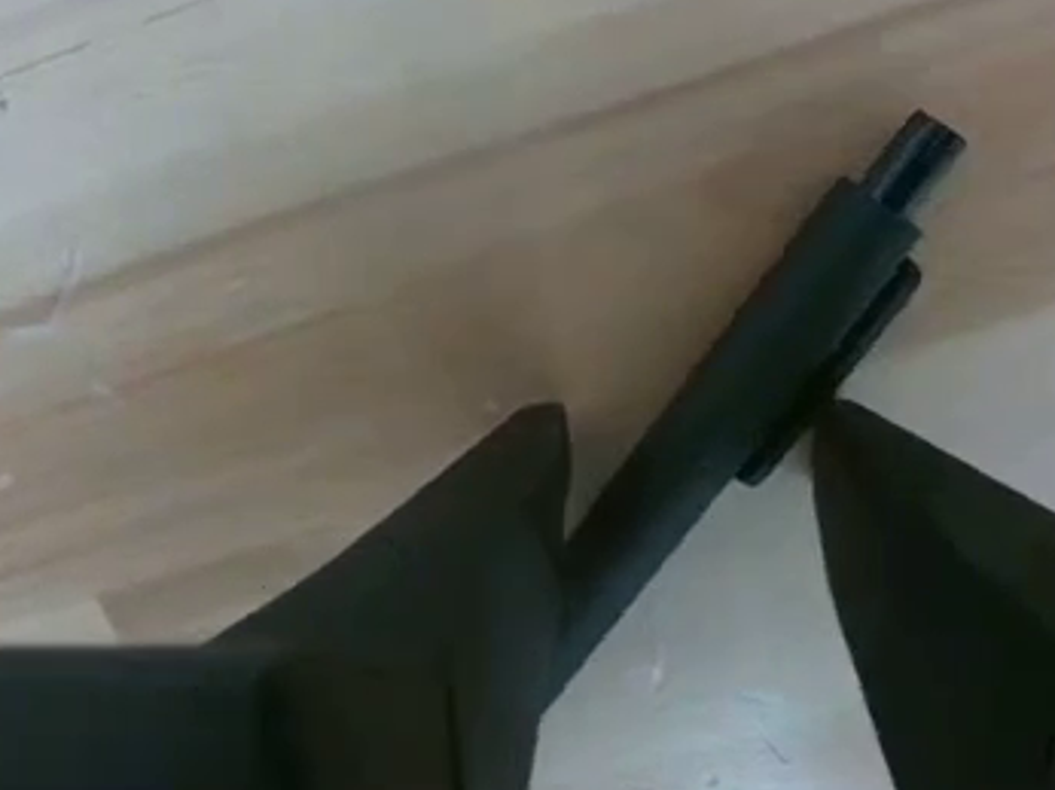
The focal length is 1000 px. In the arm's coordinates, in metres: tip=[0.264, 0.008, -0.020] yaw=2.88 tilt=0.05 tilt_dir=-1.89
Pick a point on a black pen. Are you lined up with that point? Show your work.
Black pen: at (788, 333)
Spot straight below the gripper: (690, 432)
Error right in the picture ≈ 0.009 m
Error up in the picture ≈ 0.015 m
Picture right, in the arm's axes = (cos(yaw), sin(yaw)) = (cos(2.88), sin(2.88)) = (-0.966, 0.259)
Picture up, in the arm's axes = (-sin(yaw), cos(yaw)) = (-0.259, -0.966)
Move = error right * picture right + error up * picture up = 0.009 * (-0.966, 0.259) + 0.015 * (-0.259, -0.966) = (-0.013, -0.012) m
New position = tip + move = (0.264, 0.008) + (-0.013, -0.012) = (0.251, -0.004) m
Distance to move = sqrt((-0.013)^2 + (-0.012)^2) = 0.018 m
Lined up (within 0.02 m)? 0.018 < 0.02, so yes
